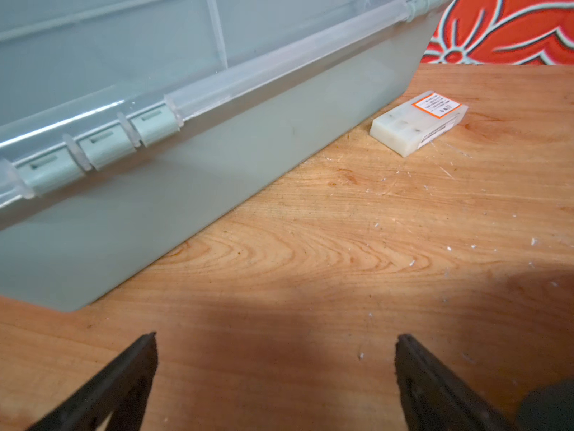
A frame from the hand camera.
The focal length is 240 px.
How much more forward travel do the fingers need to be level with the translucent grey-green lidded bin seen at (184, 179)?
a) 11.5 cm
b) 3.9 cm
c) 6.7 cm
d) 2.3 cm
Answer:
c)
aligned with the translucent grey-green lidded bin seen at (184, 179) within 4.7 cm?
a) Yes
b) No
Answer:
b)
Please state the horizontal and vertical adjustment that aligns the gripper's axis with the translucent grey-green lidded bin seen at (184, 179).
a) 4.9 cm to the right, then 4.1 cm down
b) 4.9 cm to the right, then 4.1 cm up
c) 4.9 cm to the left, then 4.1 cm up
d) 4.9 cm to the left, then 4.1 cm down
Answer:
c)
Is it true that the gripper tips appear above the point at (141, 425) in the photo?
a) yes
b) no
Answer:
a)
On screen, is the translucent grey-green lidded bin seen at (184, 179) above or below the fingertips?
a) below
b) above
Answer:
b)
